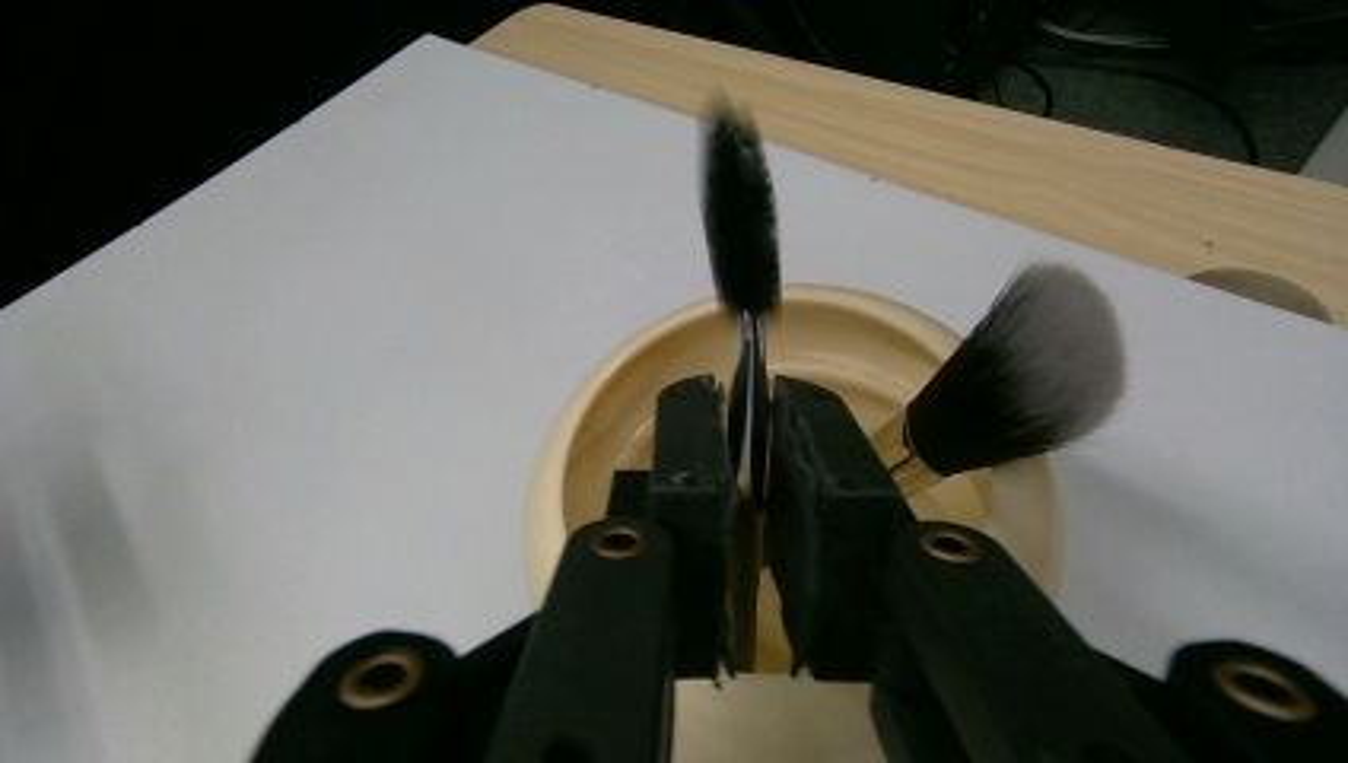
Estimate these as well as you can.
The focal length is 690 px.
true length of the fluffy makeup brush @ [1022, 389] (millimeters) = 37
the fluffy makeup brush @ [1022, 389] width (millimeters) = 20
